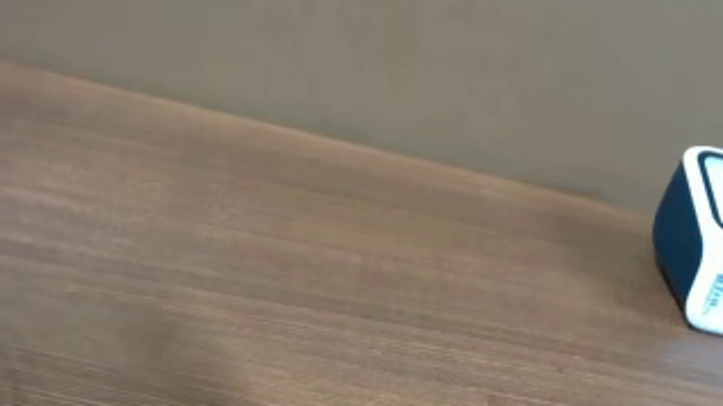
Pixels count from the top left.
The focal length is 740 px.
the spot at [236, 236] distance from viewpoint:
463 millimetres
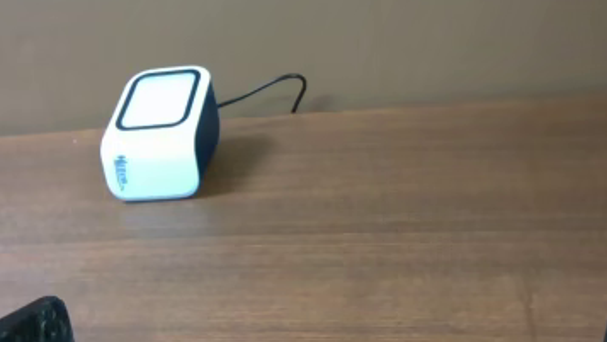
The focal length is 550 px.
the spot at [301, 257] distance from viewpoint:
417 millimetres
